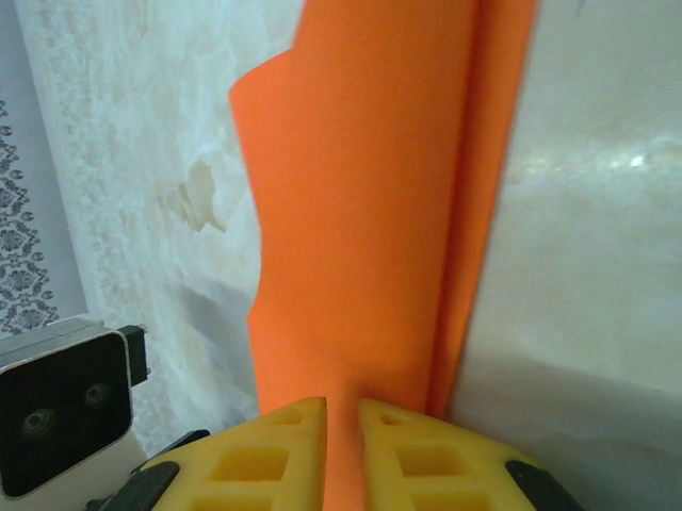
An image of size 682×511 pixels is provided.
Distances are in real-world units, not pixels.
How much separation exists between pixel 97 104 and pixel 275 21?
231 millimetres

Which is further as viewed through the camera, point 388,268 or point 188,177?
point 188,177

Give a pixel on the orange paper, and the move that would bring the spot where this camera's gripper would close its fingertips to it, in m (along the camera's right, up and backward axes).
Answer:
(362,213), offset (0.004, 0.045, 0.010)

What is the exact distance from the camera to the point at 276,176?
0.353ft

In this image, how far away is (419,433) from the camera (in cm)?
7.3

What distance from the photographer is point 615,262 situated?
0.054 meters

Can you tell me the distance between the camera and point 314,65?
8.6 cm

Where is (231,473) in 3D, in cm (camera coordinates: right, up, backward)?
(-1.8, -3.5, -6.8)

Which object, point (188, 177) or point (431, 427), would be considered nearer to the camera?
point (431, 427)

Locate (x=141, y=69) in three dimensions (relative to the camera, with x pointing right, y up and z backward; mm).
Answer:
(-91, 87, -189)

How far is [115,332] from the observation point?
14.3cm

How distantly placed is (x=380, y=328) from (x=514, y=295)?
2.9cm

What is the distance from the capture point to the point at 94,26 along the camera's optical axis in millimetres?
236

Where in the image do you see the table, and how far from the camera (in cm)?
(597, 213), 5.5 cm

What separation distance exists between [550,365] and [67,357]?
5.32 inches

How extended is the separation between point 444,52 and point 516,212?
0.088 feet

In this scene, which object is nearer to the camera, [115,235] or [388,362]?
[388,362]

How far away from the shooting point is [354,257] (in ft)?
0.291

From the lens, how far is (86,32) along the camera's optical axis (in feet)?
0.838
